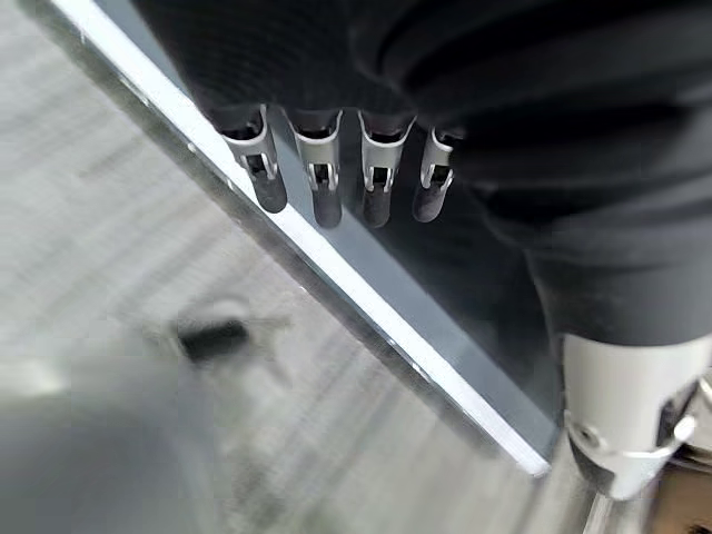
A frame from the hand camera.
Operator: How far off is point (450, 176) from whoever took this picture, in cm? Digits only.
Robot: 15.8
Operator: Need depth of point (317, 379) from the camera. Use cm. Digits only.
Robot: 59.1
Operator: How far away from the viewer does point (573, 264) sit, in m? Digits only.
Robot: 0.059
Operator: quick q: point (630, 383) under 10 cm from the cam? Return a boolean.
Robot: true
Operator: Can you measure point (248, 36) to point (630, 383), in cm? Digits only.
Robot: 9.4
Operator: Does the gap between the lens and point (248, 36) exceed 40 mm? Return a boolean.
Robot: true
